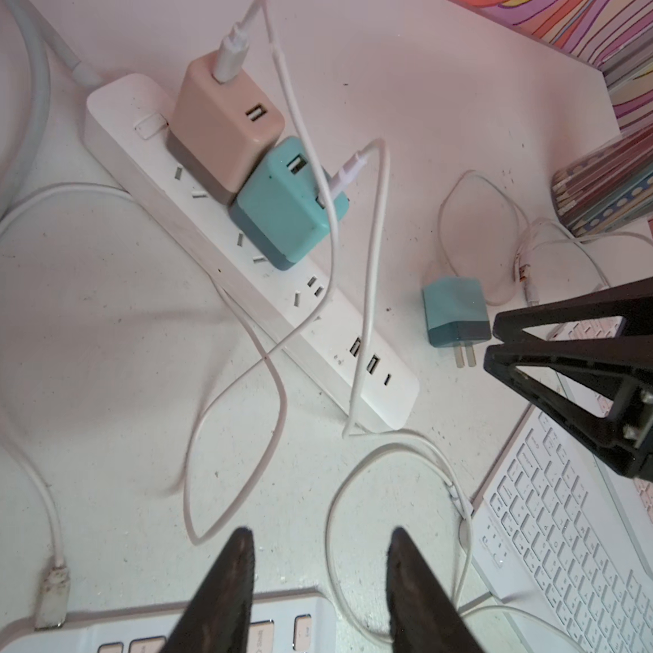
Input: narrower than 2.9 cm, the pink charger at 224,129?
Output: No.
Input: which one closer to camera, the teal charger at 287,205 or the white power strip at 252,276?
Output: The teal charger.
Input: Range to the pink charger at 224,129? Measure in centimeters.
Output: 16.2 cm.
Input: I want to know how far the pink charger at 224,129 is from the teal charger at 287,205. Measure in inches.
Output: 1.6 in.
